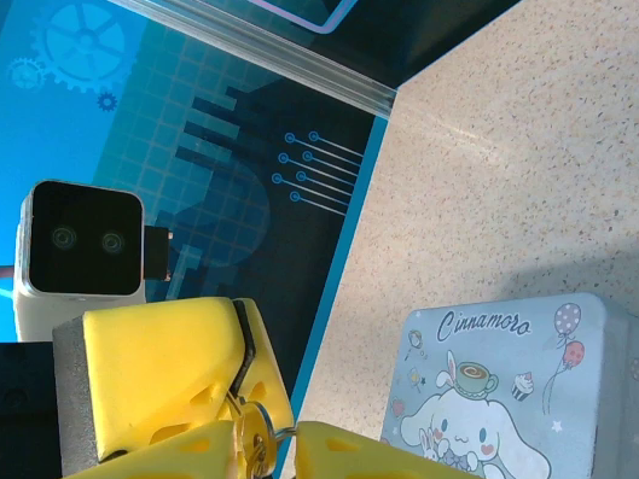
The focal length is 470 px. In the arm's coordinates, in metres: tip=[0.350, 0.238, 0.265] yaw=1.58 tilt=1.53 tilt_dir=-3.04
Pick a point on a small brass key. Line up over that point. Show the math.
Small brass key: at (255, 428)
Going straight down, the gripper lands: right of the picture
Offset right in the picture ≈ -0.008 m
Offset up in the picture ≈ 0.009 m
Picture right, in the arm's axes = (cos(yaw), sin(yaw)) = (cos(1.58), sin(1.58)) = (-0.009, 1.000)
Picture up, in the arm's axes = (-sin(yaw), cos(yaw)) = (-1.000, -0.009)
Move = offset right × picture right + offset up × picture up = -0.008 × (-0.009, 1.000) + 0.009 × (-1.000, -0.009) = (-0.009, -0.008) m
Goal = tip + move = (0.350, 0.238) + (-0.009, -0.008) = (0.341, 0.230) m
Distance to move = √((-0.009)² + (-0.008)²) = 0.012 m
Lined up before moving (within 0.02 m)? 0.012 < 0.02, so yes
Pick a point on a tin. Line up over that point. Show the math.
Tin: at (517, 414)
Going straight down, the gripper lands: right of the picture
Offset right in the picture ≈ -0.060 m
Offset up in the picture ≈ 0.114 m
Picture right, in the arm's axes = (cos(yaw), sin(yaw)) = (cos(1.58), sin(1.58)) = (-0.009, 1.000)
Picture up, in the arm's axes = (-sin(yaw), cos(yaw)) = (-1.000, -0.009)
Move = offset right × picture right + offset up × picture up = -0.060 × (-0.009, 1.000) + 0.114 × (-1.000, -0.009) = (-0.113, -0.061) m
Goal = tip + move = (0.350, 0.238) + (-0.113, -0.061) = (0.237, 0.177) m
Distance to move = √((-0.113)² + (-0.061)²) = 0.128 m
Lined up before moving (within 0.02 m)? 0.128 ≥ 0.02, so no
